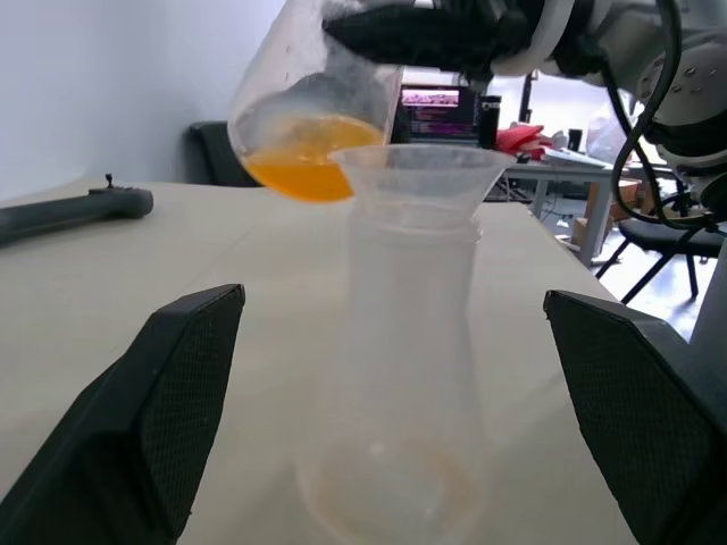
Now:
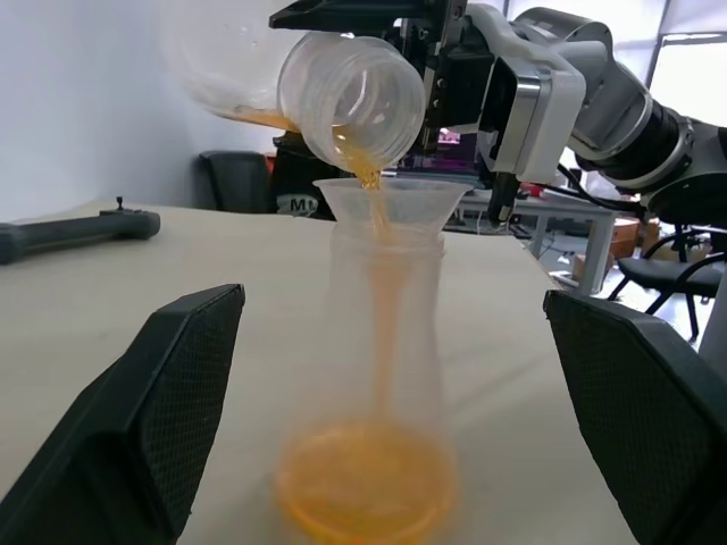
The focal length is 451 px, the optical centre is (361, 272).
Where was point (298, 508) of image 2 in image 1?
[318, 509]
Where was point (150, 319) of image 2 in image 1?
on the gripper
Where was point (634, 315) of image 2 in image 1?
on the gripper
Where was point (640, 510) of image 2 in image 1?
on the gripper
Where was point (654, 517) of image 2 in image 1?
on the gripper
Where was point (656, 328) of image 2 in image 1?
on the gripper
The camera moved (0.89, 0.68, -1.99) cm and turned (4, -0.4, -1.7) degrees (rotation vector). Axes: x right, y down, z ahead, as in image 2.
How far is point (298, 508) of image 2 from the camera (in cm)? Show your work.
In image 1: (318, 509)
Lens distortion: small
Corrected for the turn = (318, 509) rotated by (-4, 0.4, 1.7) degrees = (312, 549)
Parallax in y = 549 - 508 = 41 px
Pixels from centre = 549 - 272 = 277 px
Depth = (focal length * move down - pixels from centre * move ahead) / parallax = (451 * 0.68 - 277 * (-1.99)) / 41 = (306.68 - (-551.23)) / 41 = 857.91 / 41 = 20.9 cm
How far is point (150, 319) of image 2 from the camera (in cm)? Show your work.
In image 1: it moves with the camera, so can't triangulate
Depth ~ 7.3 cm
